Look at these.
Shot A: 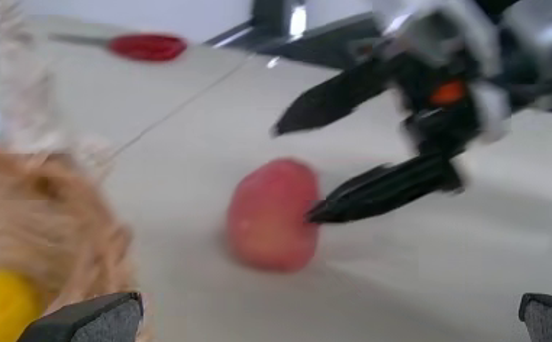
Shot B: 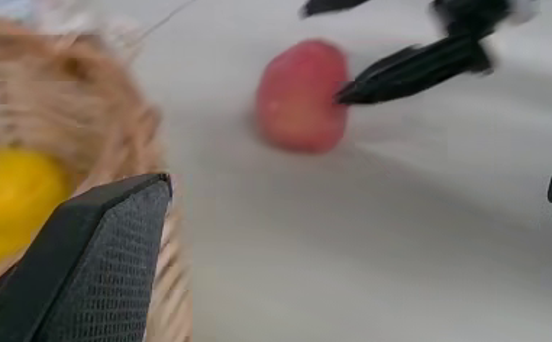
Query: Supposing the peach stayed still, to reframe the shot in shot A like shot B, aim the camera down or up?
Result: down
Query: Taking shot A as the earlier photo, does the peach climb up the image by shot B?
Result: yes
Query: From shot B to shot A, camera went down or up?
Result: up
